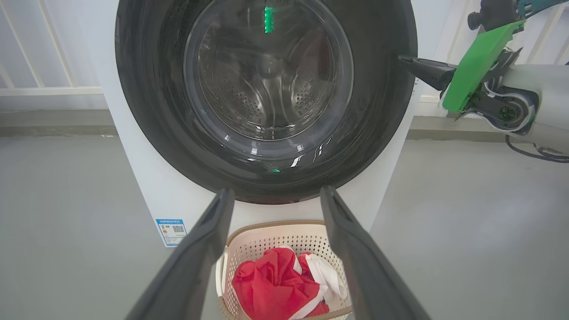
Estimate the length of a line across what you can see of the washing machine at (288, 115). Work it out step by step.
Actual span: about 57.1 cm
Opposite edges: (115, 124), (413, 110)
Apparent span = sqrt((413 - 115)^2 + (124 - 110)^2) = 298 px
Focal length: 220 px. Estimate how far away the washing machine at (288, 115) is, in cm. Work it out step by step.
Depth = focal length * actual span / apparent span = 220 * 57.1 / 298 = 42.2 cm
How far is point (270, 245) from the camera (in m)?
0.558
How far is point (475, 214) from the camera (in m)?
0.755
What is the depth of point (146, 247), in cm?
62.1
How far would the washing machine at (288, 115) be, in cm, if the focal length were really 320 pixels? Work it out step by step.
Depth = focal length * actual span / apparent span = 320 * 57.1 / 298 = 61.3 cm
